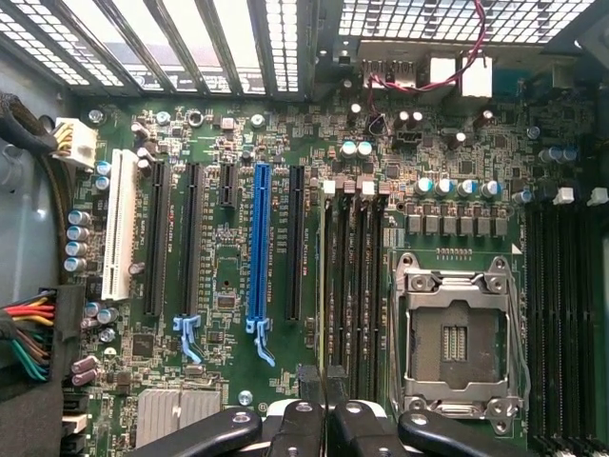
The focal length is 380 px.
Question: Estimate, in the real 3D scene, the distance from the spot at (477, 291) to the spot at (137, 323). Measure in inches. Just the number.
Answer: 7.9

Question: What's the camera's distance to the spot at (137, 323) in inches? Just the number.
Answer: 8.7

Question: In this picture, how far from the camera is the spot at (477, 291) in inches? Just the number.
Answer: 8.5

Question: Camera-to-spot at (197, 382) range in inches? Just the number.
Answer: 8.6

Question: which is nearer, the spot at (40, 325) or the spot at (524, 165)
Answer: spot at (40, 325)

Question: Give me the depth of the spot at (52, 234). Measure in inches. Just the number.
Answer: 8.6

